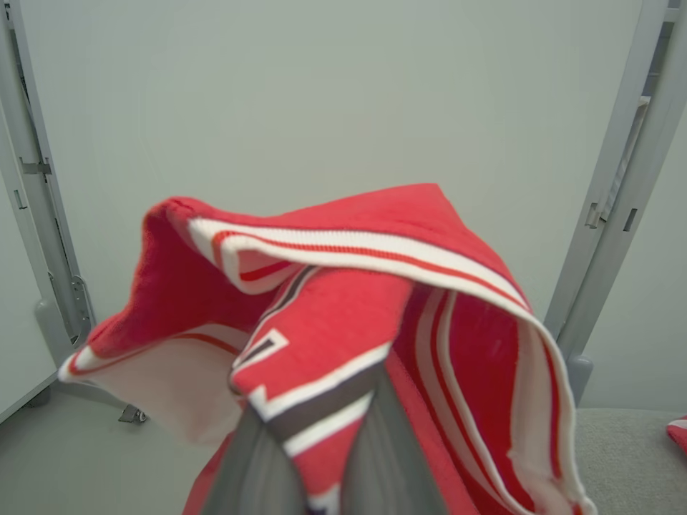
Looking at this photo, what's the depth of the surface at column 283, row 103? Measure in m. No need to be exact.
0.57 m

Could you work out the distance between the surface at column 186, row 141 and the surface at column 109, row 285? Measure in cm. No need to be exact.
41 cm

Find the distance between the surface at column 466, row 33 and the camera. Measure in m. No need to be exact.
0.50 m

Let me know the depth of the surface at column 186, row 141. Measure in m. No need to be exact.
0.61 m

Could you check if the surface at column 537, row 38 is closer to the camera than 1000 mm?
Yes

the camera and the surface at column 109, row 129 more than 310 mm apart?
Yes

